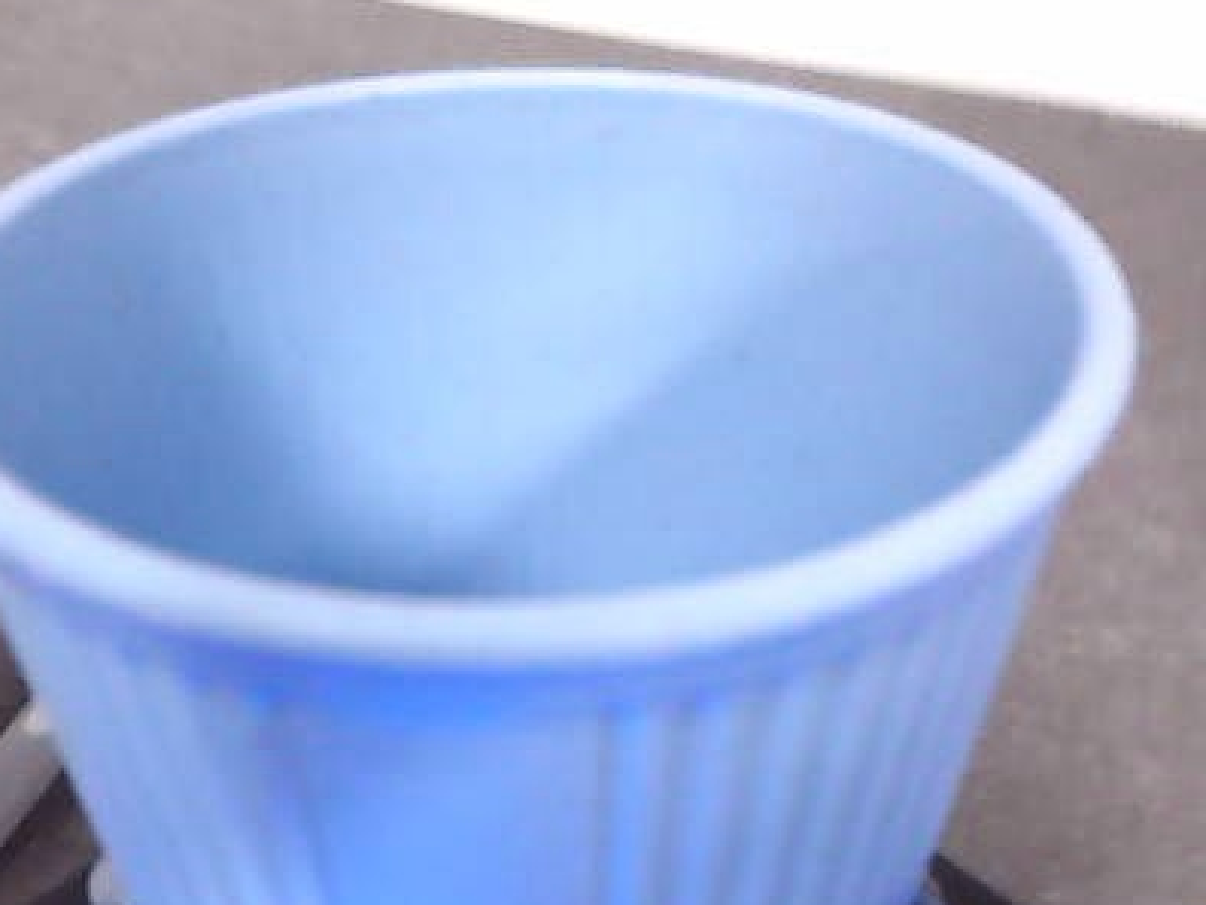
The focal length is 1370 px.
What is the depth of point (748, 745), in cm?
6.7
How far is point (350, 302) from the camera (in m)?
0.121
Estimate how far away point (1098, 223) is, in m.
0.613
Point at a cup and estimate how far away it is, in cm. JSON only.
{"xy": [502, 700], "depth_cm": 6.1}
